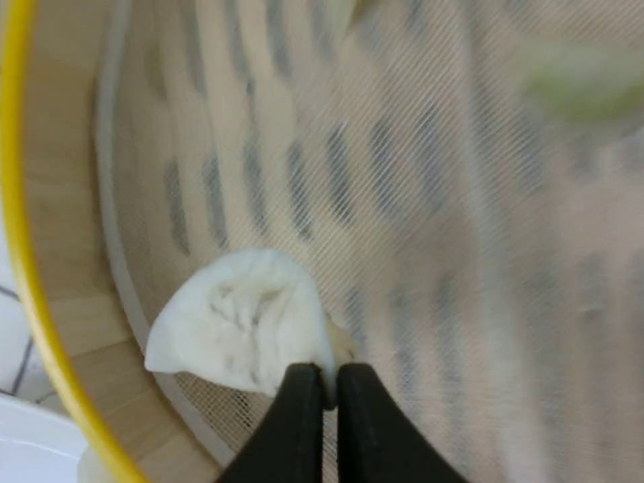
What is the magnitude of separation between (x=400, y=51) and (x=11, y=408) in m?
0.178

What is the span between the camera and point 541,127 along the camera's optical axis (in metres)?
0.188

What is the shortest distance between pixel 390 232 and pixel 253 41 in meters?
0.075

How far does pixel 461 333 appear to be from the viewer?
194mm

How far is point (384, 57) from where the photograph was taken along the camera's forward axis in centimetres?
19.2

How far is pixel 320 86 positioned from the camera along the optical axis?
195 millimetres

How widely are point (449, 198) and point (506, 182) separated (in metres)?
0.018

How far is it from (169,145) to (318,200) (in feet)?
0.173

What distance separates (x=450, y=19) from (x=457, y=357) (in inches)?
4.12

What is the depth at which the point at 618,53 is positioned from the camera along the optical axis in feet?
0.605

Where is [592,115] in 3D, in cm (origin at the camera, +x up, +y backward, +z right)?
(3.8, -18.6, 8.0)

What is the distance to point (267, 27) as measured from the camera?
195 millimetres

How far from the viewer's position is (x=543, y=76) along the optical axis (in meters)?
0.187

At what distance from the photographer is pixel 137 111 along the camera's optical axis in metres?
0.196

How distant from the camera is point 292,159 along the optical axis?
197 mm

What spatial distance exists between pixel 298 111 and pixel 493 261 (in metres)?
0.078

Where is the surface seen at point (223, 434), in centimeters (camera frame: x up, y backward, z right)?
(-5.9, -18.5, -3.0)

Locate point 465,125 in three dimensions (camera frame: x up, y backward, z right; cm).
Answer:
(3.6, -19.1, 4.4)
